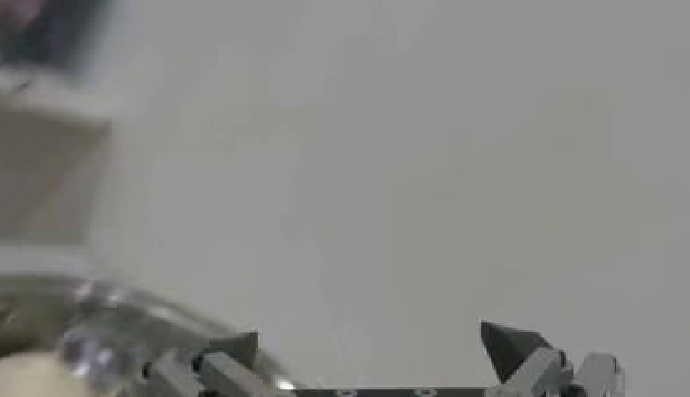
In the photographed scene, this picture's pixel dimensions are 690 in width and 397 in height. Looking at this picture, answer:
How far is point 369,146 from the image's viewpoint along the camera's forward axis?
61.7cm

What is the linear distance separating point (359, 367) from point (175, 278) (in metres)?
0.314

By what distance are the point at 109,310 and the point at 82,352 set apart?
3.8 cm

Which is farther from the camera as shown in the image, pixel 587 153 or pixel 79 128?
pixel 79 128

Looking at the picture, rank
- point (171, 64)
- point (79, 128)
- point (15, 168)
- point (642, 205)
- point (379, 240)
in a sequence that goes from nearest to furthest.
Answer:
point (642, 205)
point (379, 240)
point (171, 64)
point (79, 128)
point (15, 168)

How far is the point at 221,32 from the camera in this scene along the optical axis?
78.8 cm

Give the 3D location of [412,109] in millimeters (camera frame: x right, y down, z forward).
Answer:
(73, -95, 593)

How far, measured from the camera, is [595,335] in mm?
453

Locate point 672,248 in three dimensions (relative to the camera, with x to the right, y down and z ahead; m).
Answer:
(0.259, 0.040, 0.431)

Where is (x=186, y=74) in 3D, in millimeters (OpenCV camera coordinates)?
(-233, -182, 816)

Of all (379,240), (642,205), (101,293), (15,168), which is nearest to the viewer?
(101,293)

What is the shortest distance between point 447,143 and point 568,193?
5.16 inches

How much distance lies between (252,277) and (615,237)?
0.413 meters

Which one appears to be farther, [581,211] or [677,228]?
[581,211]

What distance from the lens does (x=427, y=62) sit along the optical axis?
59.2 cm

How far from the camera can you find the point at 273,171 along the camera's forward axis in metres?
0.690

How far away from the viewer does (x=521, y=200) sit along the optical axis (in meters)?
0.510

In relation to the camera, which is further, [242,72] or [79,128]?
[79,128]

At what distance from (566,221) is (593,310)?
7.9 centimetres

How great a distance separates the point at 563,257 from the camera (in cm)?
48.0

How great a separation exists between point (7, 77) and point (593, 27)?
0.802m

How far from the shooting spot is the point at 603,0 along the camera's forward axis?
0.494m

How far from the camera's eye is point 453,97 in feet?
1.863
